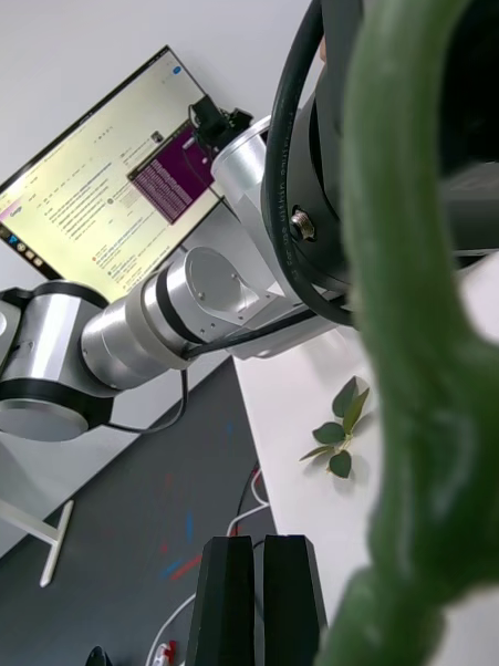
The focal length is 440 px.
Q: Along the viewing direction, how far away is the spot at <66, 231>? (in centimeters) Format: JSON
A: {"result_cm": 178.3}
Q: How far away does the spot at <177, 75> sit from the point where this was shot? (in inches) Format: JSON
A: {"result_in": 77.7}
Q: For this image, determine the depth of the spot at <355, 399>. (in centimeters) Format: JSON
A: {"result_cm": 52.7}
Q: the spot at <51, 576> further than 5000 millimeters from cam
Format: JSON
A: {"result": false}
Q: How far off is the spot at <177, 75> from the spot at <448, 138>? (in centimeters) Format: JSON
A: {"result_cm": 224.1}
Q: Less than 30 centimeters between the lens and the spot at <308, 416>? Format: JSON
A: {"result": false}
